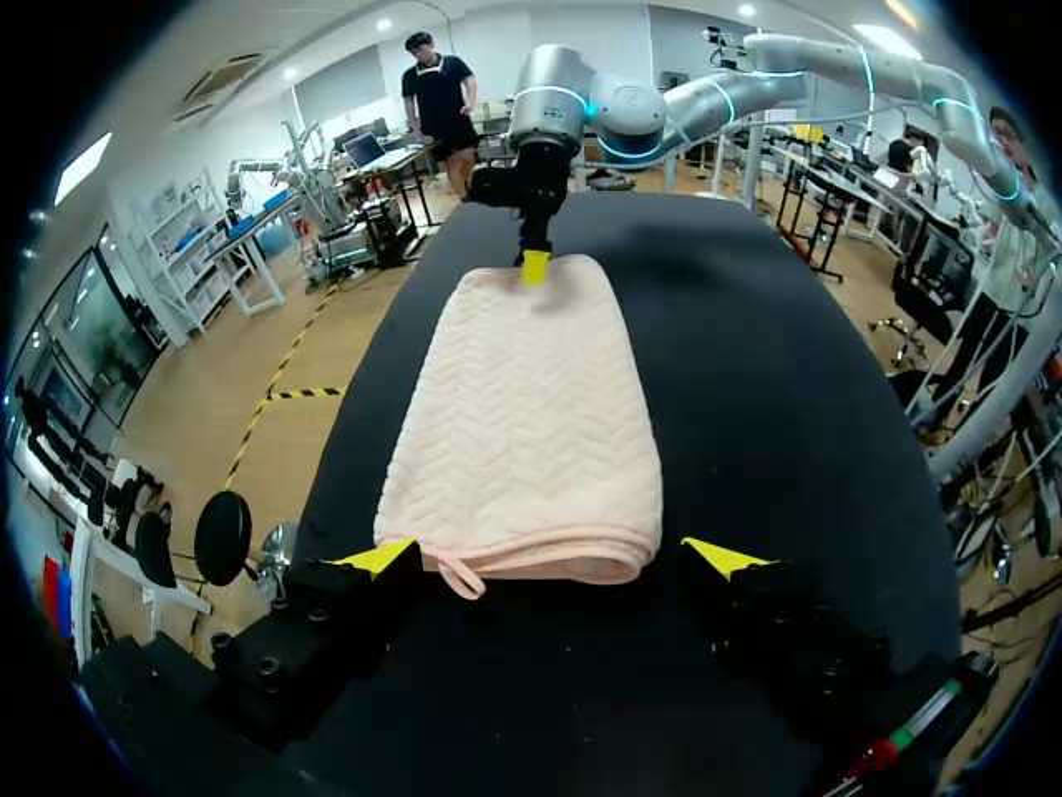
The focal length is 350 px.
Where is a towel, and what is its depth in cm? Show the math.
Location: (531, 417)
Edges: (396, 441), (647, 414)
Apparent size = √((647 − 396)² + (441 − 414)²) = 252 px
Real size ≈ 20.6 cm
Depth = focal length × real size ÷ apparent size = 350 × 20.6 ÷ 252 = 28.6 cm
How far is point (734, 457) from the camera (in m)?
0.27
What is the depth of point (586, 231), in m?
0.53
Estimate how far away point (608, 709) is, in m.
0.16
